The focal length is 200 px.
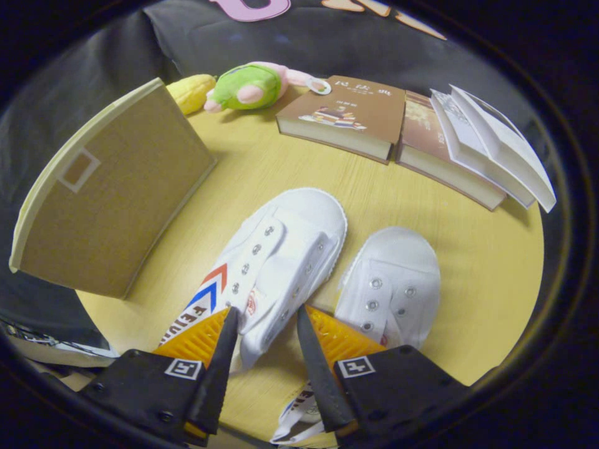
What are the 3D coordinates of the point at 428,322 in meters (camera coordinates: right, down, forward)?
(0.098, 0.080, 0.111)

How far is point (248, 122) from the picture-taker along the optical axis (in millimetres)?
316

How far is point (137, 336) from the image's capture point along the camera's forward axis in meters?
0.163

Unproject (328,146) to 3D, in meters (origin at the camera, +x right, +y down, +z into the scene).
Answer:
(0.042, -0.121, 0.260)

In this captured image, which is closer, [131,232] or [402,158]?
[131,232]

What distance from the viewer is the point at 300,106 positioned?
261 mm

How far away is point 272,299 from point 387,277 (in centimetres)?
8.2

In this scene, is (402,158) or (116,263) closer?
(116,263)

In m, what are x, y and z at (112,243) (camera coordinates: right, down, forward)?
(-0.207, 0.022, 0.156)

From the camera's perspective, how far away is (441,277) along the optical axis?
0.536 ft

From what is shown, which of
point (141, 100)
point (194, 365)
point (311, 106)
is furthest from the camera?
point (311, 106)

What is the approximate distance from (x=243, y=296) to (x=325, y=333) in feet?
0.215

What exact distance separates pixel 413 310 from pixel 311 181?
7.34 inches

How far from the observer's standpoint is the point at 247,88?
0.796 feet

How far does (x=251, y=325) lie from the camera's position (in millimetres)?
118

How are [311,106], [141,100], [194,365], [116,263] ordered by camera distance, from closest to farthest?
[194,365], [141,100], [116,263], [311,106]

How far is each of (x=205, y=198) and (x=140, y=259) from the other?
0.131 meters

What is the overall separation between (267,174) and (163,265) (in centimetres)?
18.8

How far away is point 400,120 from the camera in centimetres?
23.1

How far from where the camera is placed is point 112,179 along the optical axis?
134 mm

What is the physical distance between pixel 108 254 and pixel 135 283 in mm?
69

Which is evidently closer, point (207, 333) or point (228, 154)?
point (207, 333)

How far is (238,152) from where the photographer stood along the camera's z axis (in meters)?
0.281
